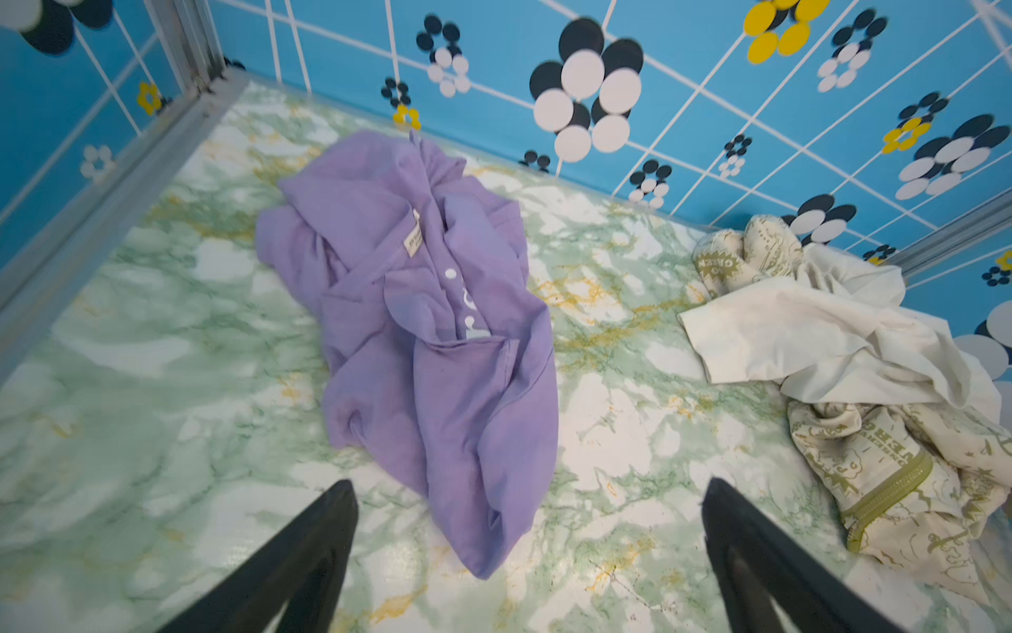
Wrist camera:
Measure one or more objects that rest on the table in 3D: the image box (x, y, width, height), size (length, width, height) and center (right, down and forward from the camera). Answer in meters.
purple shirt: [256, 132, 302, 446], [0.393, 0.259, 0.056], [-0.092, -0.016, 0.331] m

